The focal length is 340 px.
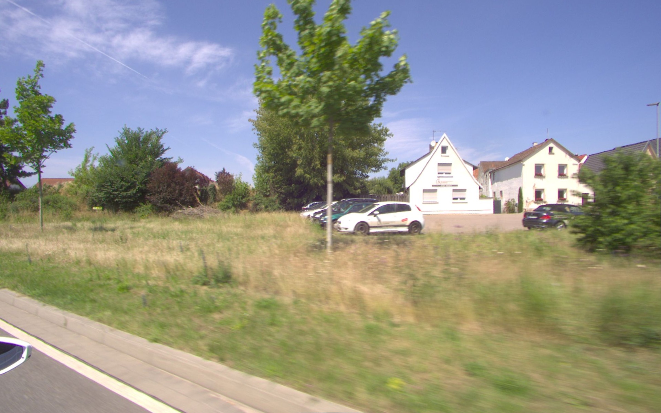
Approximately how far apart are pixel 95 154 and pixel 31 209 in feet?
25.2

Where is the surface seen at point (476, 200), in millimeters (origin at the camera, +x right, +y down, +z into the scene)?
(15623, -1247, 36312)

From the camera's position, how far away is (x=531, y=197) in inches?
1483

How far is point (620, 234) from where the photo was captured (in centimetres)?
717

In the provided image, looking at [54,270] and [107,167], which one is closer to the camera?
[54,270]

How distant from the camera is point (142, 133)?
34.5 meters

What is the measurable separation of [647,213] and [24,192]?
40304 mm

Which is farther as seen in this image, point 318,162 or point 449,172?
point 449,172

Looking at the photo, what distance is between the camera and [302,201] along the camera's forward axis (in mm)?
32307

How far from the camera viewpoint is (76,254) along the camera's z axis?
898 centimetres

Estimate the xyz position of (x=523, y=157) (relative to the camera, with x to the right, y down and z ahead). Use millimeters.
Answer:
(22589, -6277, 39692)

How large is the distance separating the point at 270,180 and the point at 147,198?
12103mm

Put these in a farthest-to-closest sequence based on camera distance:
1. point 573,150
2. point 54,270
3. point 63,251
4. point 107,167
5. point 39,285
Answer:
point 573,150 → point 107,167 → point 63,251 → point 54,270 → point 39,285

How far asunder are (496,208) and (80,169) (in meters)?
48.4

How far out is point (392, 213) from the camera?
15088 mm

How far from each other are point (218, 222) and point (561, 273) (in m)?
15.8

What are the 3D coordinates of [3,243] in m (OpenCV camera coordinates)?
(-11.25, 1.00, 11.61)

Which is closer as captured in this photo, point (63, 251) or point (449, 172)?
point (63, 251)

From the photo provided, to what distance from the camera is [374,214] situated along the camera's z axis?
48.5 feet

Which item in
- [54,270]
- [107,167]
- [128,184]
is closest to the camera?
[54,270]

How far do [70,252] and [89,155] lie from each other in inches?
1162

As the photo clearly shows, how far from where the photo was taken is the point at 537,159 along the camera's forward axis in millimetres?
37700

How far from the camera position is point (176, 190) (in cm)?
3035
